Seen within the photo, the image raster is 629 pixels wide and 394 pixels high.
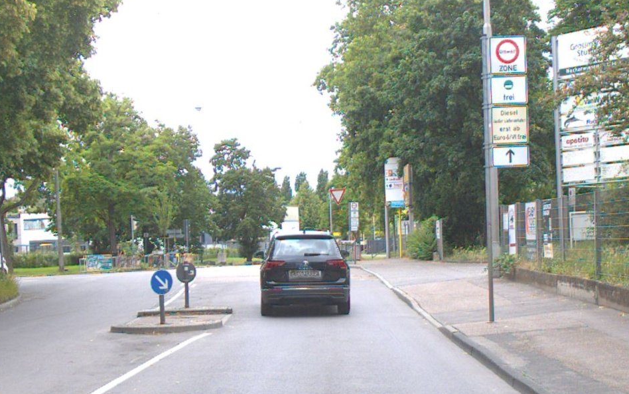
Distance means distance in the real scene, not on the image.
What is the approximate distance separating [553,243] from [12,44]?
12161 mm

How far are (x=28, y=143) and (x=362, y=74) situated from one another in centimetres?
2760

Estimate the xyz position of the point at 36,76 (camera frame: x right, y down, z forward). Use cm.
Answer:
(-761, -314, 2951)

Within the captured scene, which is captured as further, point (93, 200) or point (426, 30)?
point (93, 200)

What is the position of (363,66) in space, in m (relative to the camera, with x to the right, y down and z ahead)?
(2.76, -6.95, 60.67)

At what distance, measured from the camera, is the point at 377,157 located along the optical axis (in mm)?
61187

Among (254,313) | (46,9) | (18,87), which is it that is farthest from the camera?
(18,87)

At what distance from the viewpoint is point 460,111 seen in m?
43.4

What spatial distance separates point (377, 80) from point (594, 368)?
150 ft

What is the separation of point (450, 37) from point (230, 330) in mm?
27682

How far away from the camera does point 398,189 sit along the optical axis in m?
56.9

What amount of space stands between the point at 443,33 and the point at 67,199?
122 feet

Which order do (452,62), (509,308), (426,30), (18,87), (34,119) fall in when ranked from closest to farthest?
1. (509,308)
2. (18,87)
3. (34,119)
4. (452,62)
5. (426,30)

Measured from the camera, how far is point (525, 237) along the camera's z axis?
26248 millimetres

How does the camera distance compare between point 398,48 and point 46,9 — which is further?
point 398,48

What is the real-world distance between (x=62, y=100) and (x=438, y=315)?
14134mm

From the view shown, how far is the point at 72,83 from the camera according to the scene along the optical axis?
3256cm

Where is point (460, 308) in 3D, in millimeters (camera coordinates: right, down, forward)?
(2914, 2119, 21299)

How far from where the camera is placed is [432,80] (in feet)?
142

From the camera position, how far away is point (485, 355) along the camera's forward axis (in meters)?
13.9

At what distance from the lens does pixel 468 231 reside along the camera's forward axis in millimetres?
48570

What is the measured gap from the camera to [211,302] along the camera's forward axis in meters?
25.8
